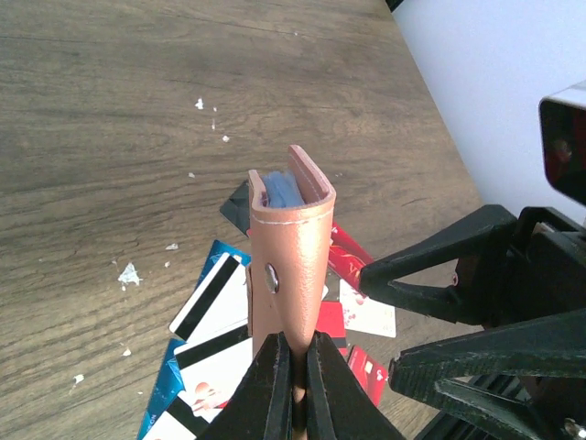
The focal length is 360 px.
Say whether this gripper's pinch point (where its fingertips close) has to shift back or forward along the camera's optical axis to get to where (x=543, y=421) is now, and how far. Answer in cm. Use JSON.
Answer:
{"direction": "forward", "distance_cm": 3.8}

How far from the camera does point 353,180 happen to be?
47.8 centimetres

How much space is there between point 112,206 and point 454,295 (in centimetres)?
26.3

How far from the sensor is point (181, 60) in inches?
15.19

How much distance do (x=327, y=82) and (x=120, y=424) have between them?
470mm

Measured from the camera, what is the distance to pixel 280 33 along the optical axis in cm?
50.0

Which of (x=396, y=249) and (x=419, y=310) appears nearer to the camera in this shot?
(x=419, y=310)

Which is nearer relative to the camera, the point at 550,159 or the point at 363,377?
the point at 550,159

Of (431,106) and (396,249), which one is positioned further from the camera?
(431,106)

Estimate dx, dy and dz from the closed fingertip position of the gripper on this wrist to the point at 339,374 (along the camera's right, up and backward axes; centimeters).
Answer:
(0.7, 0.6, 2.7)

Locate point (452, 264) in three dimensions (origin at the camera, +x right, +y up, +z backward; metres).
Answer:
(0.238, -0.063, -0.544)

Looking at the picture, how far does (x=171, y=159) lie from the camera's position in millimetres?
339

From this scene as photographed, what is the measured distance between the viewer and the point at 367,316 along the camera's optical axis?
0.41 metres

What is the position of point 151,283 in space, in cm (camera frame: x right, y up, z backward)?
(-11.8, -4.9, -29.0)

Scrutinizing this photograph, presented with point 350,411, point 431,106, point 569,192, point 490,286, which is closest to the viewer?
point 350,411

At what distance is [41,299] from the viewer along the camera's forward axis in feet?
0.81

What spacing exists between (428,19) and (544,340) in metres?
0.80

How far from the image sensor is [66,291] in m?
0.26

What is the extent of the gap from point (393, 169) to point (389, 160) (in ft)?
0.04

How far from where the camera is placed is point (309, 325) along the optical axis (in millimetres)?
79

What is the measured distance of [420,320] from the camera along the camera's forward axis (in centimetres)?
45.8

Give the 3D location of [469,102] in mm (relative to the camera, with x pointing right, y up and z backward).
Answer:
(339, 238, -700)

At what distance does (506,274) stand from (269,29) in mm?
447

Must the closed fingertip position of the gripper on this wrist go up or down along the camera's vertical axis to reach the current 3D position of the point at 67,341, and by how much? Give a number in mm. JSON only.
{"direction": "down", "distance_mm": 47}

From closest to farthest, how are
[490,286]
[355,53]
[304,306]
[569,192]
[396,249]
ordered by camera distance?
[304,306]
[569,192]
[490,286]
[396,249]
[355,53]

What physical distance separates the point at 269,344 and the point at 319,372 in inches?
0.73

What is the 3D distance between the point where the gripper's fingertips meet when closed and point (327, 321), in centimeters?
28.7
